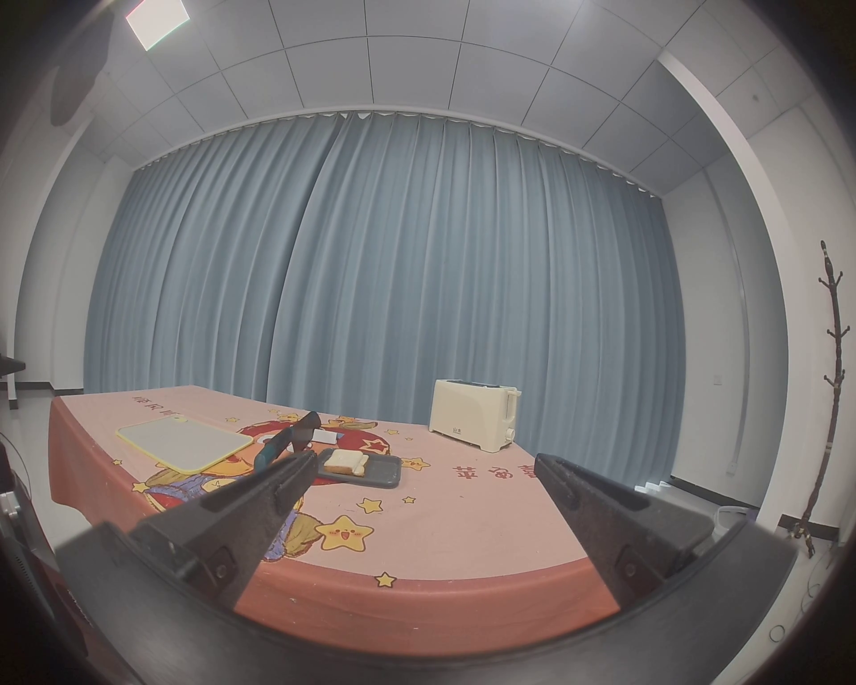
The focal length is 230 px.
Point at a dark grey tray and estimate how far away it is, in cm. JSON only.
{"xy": [381, 467], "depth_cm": 39.0}
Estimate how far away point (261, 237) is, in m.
1.183
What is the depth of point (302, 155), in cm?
127.1
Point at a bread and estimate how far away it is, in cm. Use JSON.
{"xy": [349, 462], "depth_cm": 35.2}
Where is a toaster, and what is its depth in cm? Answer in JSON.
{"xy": [477, 414], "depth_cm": 57.3}
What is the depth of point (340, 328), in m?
1.218
